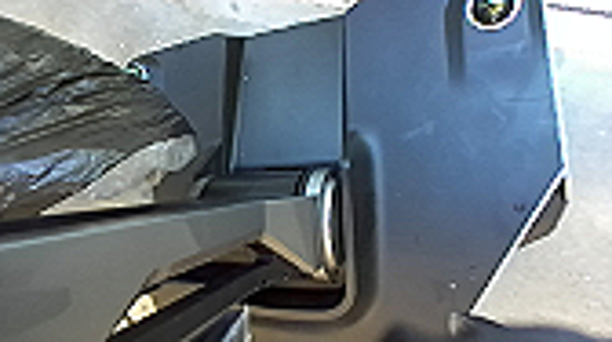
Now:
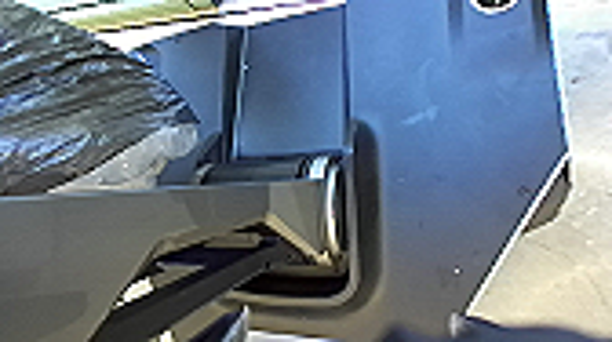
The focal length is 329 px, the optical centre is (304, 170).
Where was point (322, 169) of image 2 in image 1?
[318, 184]
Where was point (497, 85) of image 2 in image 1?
[494, 101]
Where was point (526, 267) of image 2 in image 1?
[524, 278]
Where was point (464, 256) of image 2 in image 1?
[460, 271]
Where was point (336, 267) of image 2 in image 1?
[333, 280]
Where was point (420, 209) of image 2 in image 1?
[417, 223]
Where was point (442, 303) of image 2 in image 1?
[439, 315]
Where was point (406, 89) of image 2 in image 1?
[403, 103]
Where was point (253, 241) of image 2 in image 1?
[249, 257]
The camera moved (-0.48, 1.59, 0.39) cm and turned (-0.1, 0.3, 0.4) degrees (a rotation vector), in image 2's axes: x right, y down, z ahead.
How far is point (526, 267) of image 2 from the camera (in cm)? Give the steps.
In image 1: (524, 278)
Lens distortion: small
Corrected for the turn = (524, 278) rotated by (0.1, -0.3, -0.4) degrees = (522, 275)
Parallax in y = 275 - 267 = 8 px, too small to triangulate
Depth ≈ 58.6 cm
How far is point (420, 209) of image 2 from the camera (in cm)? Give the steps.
In image 1: (417, 223)
Lens distortion: small
Corrected for the turn = (417, 223) rotated by (0.1, -0.3, -0.4) degrees = (415, 222)
Parallax in y = 222 - 209 = 13 px
Pixels from centre = 222 - 170 = 52 px
Depth = (focal length × move down - pixels from centre × move ahead) / parallax = (329 × 1.59 - 52 × 0.39) / 13 = (523.11 - 20.28) / 13 = 502.83 / 13 = 38.7 cm
